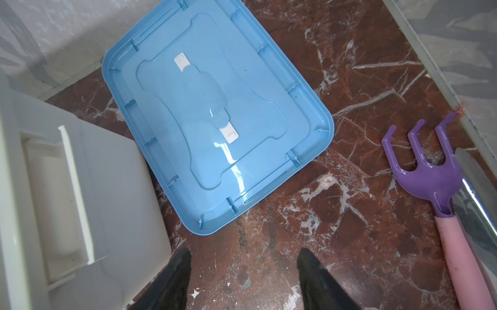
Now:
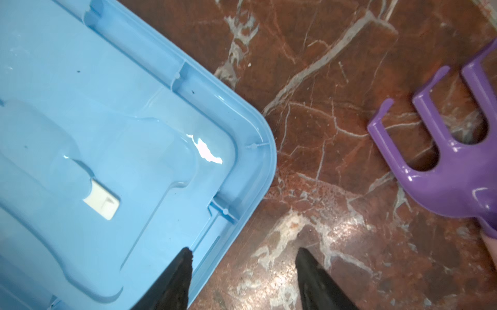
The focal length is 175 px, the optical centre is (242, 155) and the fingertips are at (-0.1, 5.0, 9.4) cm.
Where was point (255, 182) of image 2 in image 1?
[314, 150]
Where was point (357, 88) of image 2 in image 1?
[380, 121]
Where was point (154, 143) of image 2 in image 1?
[267, 113]
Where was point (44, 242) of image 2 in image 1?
[187, 145]
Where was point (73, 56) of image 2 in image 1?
[244, 62]
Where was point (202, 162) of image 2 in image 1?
[289, 130]
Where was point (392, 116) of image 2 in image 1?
[396, 140]
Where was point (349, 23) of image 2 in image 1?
[382, 90]
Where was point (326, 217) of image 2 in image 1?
[348, 182]
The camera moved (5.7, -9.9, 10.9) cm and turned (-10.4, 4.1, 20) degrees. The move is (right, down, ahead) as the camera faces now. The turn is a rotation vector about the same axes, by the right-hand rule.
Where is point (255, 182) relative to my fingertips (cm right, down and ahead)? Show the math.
Same point in image 1: (314, 150)
Lens distortion: small
Corrected for the turn = (314, 150) rotated by (10.4, -4.1, -20) degrees = (291, 96)
Parallax in y = 96 - 182 = -86 px
Pixels from centre = 96 - 155 = -59 px
Depth = (focal length * move down - pixels from centre * move ahead) / parallax = (175 * (-9.9) - (-59) * 10.9) / (-86) = (-1732.5 - (-643.1)) / (-86) = -1089.4 / (-86) = 12.7 cm
Right of the camera ≈ 0.9 cm
Down from the camera ≈ 1.8 cm
Offset = (right, down, depth) - fingertips = (0.9, 1.8, 12.7) - (-0.1, 5.0, 9.4) = (1.0, -3.2, 3.3) cm
If I closed now, would that point be between the fingertips? no
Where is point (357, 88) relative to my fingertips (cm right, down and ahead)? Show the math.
Same point in image 1: (380, 121)
Lens distortion: small
Corrected for the turn = (380, 121) rotated by (10.4, -4.1, -20) degrees = (345, 44)
Parallax in y = 44 - 88 = -44 px
Pixels from centre = 44 - 155 = -111 px
Depth = (focal length * move down - pixels from centre * move ahead) / parallax = (175 * (-9.9) - (-111) * 10.9) / (-44) = (-1732.5 - (-1209.9)) / (-44) = -522.6 / (-44) = 11.9 cm
Right of the camera ≈ 7.9 cm
Down from the camera ≈ -4.3 cm
Offset = (right, down, depth) - fingertips = (7.9, -4.3, 11.9) - (-0.1, 5.0, 9.4) = (8.0, -9.3, 2.5) cm
If I closed now, would that point be between the fingertips? no
